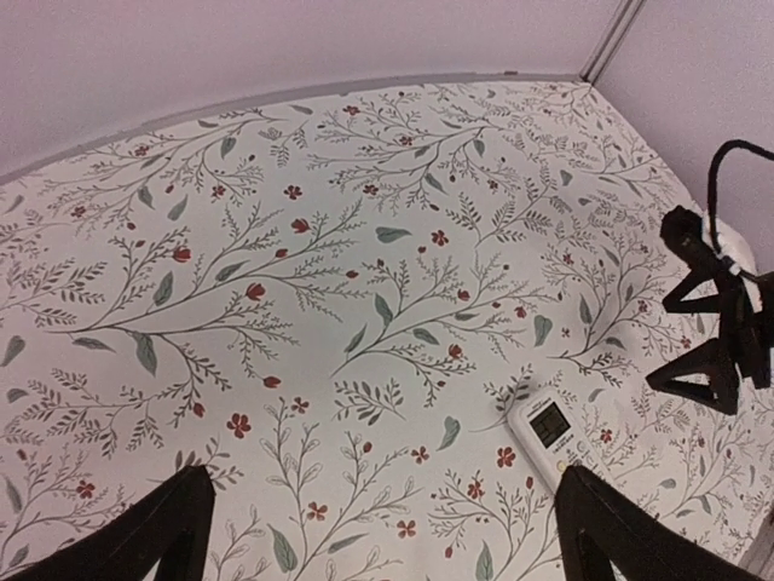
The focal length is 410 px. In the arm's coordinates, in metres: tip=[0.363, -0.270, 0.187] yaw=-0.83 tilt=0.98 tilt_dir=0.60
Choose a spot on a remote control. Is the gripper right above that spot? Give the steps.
Remote control: at (552, 438)
Where the gripper would land: (327, 500)
Gap right in the picture ≈ 0.164 m
Gap up in the picture ≈ 0.040 m
Picture right, in the arm's axes = (cos(yaw), sin(yaw)) = (cos(-0.83), sin(-0.83)) = (0.675, -0.738)
Picture up, in the arm's axes = (-sin(yaw), cos(yaw)) = (0.738, 0.675)
Move = gap right × picture right + gap up × picture up = 0.164 × (0.675, -0.738) + 0.040 × (0.738, 0.675) = (0.140, -0.094) m
Goal = tip + move = (0.363, -0.270) + (0.140, -0.094) = (0.503, -0.364) m
Distance to move = √(0.140² + (-0.094)²) = 0.169 m
Lined up (within 0.02 m)? 0.169 ≥ 0.02, so no
